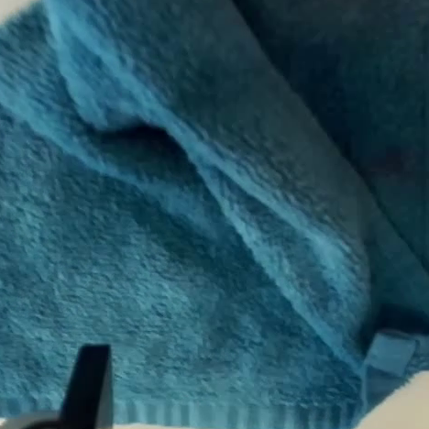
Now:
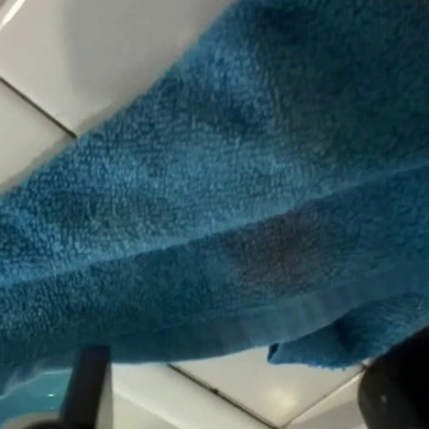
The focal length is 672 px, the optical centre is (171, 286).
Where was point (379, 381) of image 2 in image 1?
out of view
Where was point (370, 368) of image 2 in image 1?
out of view
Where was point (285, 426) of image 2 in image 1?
out of view
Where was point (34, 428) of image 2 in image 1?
on the gripper
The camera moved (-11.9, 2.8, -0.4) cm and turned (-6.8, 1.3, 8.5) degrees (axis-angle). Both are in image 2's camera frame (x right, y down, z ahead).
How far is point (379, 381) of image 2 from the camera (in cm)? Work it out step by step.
In image 1: out of view, so can't triangulate
Estimated depth ≈ 30.9 cm
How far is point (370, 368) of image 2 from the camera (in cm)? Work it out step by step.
In image 1: out of view, so can't triangulate
Estimated depth ≈ 31.8 cm
